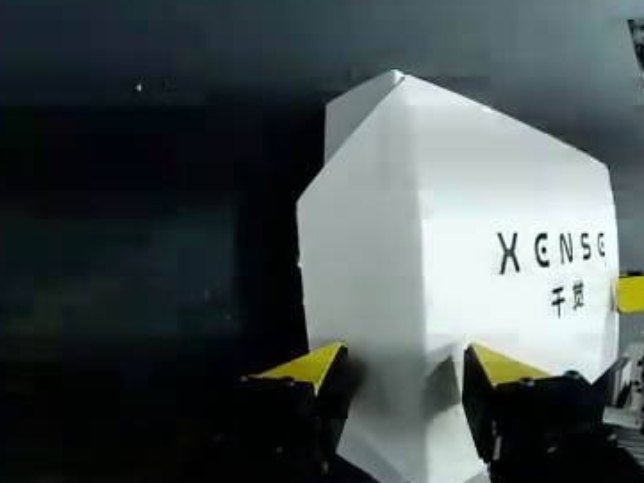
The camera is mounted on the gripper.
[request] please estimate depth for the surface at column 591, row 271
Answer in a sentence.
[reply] From where the picture was taken, the surface at column 591, row 271 is about 17 cm away.
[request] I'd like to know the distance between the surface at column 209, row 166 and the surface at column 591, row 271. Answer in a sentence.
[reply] The distance separating the surface at column 209, row 166 and the surface at column 591, row 271 is roughly 20 cm.
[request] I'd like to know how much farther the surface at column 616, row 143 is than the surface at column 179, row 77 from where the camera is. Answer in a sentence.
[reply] Seen from the camera, the surface at column 616, row 143 lies further off than the surface at column 179, row 77 by about 21 cm.
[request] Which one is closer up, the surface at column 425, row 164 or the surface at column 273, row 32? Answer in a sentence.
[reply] Of the surface at column 425, row 164 and the surface at column 273, row 32, the one in front from the camera's view is the surface at column 425, row 164.
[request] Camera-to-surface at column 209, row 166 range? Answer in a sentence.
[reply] As far as I can tell, the surface at column 209, row 166 is 12 cm from the camera.
